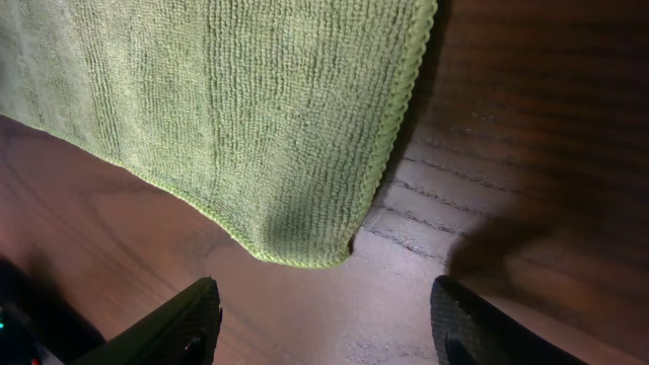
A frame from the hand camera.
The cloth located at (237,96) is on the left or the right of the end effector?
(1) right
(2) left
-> (2)
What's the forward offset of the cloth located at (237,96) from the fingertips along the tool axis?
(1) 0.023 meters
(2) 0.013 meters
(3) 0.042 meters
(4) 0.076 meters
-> (3)
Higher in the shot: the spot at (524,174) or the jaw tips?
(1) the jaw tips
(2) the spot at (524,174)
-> (2)
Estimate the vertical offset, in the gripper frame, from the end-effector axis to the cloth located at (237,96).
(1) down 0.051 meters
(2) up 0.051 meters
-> (2)
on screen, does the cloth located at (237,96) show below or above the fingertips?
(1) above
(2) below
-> (1)
